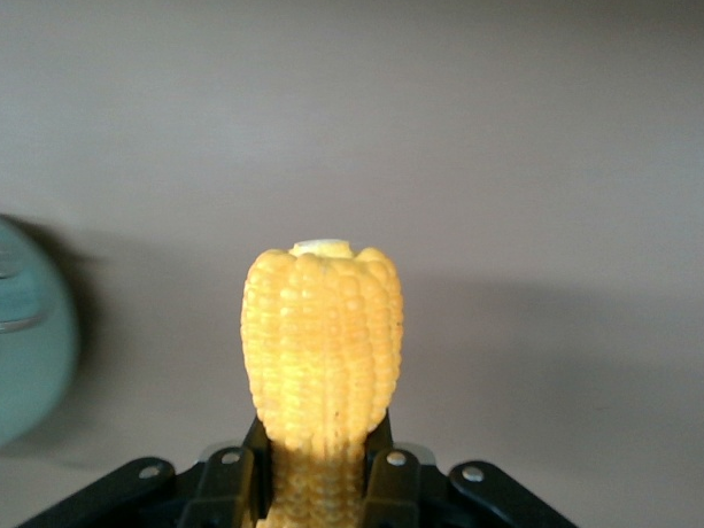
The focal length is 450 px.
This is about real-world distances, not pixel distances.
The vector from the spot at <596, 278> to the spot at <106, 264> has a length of 47 centimetres.
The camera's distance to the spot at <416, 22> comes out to 38 centimetres.
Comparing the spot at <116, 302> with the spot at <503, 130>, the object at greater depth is the spot at <116, 302>.
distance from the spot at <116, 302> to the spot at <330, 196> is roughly 25 centimetres
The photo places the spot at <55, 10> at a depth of 42 centimetres.
